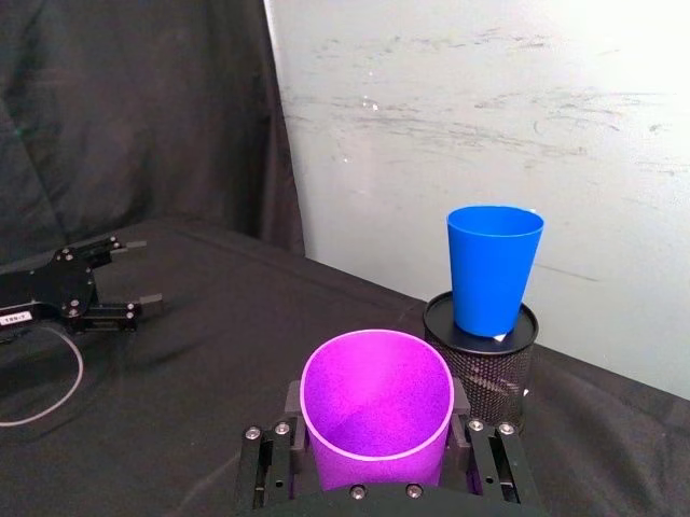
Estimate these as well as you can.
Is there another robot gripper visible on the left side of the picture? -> Yes, a black one.
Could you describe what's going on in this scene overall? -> A robot gripper at the bottom of the view has a purple cup between its fingers, near a blue cup that stands on a black mesh container. The surface is covered in dark cloth, with a scuffed pale wall on the right and a dark curtain on the left. A second black gripper reaches in from the left, with a pale cable looping below it.
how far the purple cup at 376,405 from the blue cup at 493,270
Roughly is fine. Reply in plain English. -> The distance is about 140 mm.
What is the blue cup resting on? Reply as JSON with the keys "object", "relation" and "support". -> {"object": "blue cup", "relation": "on", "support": "black mesh container"}
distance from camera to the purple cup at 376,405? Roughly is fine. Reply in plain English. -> About 173 mm from the camera.
